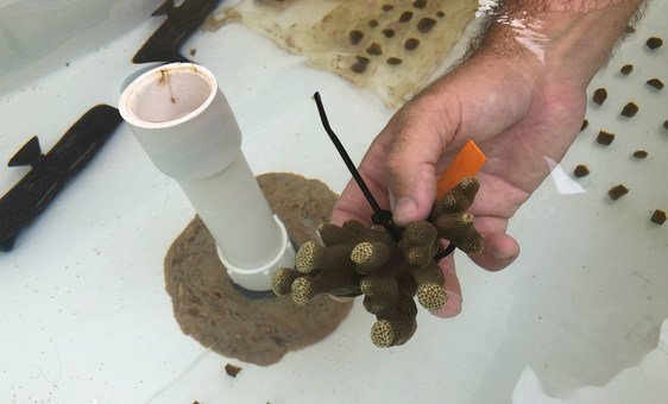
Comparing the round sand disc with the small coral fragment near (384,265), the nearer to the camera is the small coral fragment.
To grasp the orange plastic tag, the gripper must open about 0.015m.
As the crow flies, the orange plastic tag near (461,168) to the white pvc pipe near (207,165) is 0.163m.
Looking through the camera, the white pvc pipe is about 0.571m away.
